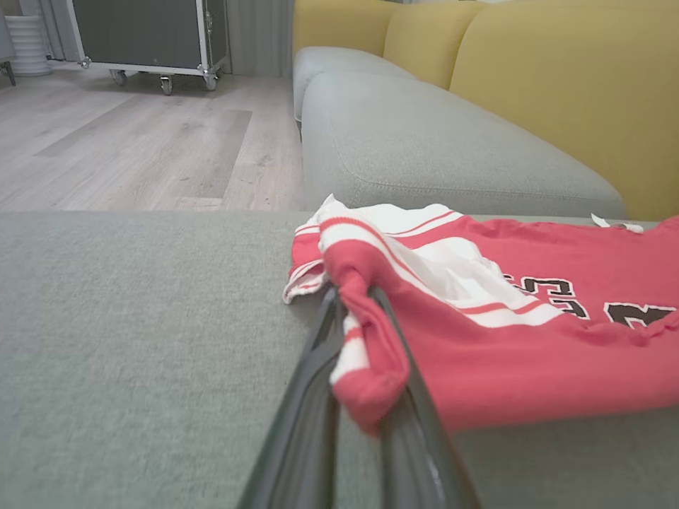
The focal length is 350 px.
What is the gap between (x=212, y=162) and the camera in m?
1.396

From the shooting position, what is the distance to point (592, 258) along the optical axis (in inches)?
11.39

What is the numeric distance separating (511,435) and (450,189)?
1.442ft

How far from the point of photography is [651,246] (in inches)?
12.22

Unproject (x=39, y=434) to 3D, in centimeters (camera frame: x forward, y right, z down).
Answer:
(13.7, -12.3, 7.4)

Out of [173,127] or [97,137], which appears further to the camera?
[173,127]

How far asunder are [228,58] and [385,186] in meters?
3.173

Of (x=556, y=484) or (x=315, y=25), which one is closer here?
(x=556, y=484)

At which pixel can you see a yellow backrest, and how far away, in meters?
(609, 92), 0.707 meters

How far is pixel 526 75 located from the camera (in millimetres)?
974

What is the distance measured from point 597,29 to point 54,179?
1.588 meters

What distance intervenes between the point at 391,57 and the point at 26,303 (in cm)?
241.9

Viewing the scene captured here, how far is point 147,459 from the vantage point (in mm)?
133

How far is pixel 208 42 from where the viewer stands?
216.4cm

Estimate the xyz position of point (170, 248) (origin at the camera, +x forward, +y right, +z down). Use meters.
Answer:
(0.263, -0.127, -0.004)

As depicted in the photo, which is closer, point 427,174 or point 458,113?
point 427,174

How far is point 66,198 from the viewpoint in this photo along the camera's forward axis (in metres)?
1.052

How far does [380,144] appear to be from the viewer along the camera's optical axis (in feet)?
1.993
